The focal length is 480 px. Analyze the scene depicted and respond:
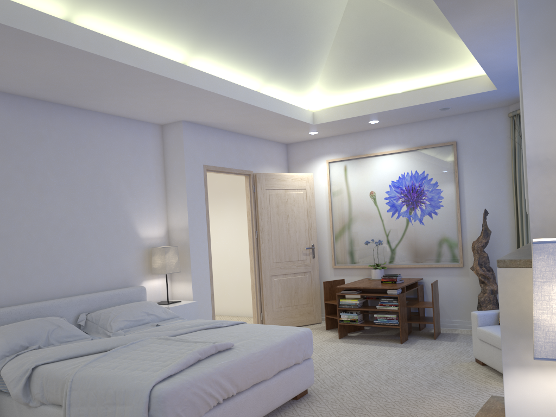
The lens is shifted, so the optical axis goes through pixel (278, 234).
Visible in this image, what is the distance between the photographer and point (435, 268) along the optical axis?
5.78 meters

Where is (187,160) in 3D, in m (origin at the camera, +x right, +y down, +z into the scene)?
(-0.96, -0.78, 5.11)

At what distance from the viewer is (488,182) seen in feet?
17.8

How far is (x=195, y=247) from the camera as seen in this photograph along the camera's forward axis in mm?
5157

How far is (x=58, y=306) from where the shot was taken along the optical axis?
3.94 m

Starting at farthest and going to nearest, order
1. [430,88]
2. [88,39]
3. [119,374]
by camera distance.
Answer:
[430,88], [88,39], [119,374]

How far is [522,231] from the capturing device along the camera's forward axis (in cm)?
511

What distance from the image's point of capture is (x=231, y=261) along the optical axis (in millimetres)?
7453

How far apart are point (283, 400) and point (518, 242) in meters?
3.34

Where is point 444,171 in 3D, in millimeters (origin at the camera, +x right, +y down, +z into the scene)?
(1964, -738, 5676)

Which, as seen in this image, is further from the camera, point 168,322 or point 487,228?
point 487,228

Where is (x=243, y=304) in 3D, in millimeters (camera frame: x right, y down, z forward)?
(-528, 1071, 7357)

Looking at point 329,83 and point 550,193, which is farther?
point 329,83

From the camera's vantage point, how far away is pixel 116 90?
394 cm

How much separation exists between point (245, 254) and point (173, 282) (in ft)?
7.16

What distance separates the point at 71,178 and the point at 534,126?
3802mm

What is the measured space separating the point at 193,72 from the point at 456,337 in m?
3.84

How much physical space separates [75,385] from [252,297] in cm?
345

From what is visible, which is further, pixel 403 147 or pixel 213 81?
pixel 403 147

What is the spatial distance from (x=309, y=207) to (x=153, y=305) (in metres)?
2.74

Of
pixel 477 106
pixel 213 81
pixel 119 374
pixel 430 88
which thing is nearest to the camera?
pixel 119 374

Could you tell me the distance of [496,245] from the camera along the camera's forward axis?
5407mm

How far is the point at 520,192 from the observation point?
16.7 feet
